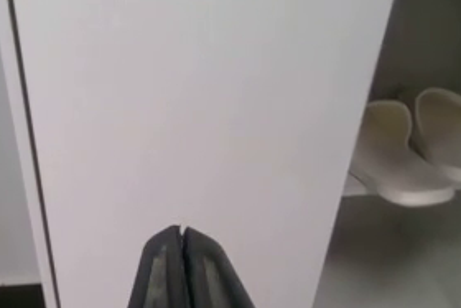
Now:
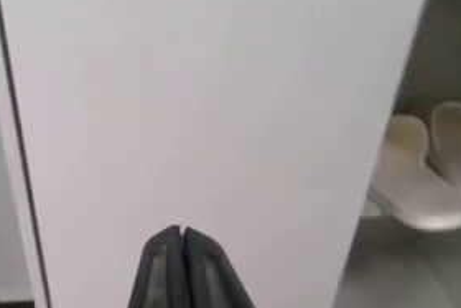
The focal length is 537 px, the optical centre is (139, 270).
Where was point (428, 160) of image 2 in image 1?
[411, 142]
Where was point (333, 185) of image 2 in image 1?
[316, 161]
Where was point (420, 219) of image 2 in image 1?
[402, 196]
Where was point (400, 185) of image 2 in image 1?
[384, 165]
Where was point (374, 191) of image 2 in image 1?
[358, 171]
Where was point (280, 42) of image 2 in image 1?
[264, 25]
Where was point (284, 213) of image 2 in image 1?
[271, 187]
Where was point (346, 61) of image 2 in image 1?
[325, 44]
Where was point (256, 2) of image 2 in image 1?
out of view
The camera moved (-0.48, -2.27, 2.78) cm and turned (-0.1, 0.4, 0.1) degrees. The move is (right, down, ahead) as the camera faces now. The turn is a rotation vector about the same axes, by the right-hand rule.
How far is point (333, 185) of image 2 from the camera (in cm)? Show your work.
Same point in image 1: (316, 161)
Lens distortion: small
With the camera's turn undone = (316, 161) rotated by (0.1, -0.4, -0.1) degrees = (312, 160)
Parallax in y = 160 - 185 = -25 px
Pixels from centre = 160 - 270 = -110 px
Depth = (focal length × move down - pixels from centre × move ahead) / parallax = (537 × (-2.27) - (-110) × 2.78) / (-25) = (-1218.99 - (-305.8)) / (-25) = -913.19 / (-25) = 36.5 cm
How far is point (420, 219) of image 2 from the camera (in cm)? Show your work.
Same point in image 1: (402, 196)
Lens distortion: small
With the camera's turn undone = (402, 196) rotated by (0.1, -0.4, -0.1) degrees = (397, 195)
Parallax in y = 195 - 219 = -24 px
Pixels from centre = 195 - 270 = -75 px
Depth = (focal length × move down - pixels from centre × move ahead) / parallax = (537 × (-2.27) - (-75) × 2.78) / (-24) = (-1218.99 - (-208.5)) / (-24) = -1010.49 / (-24) = 42.1 cm
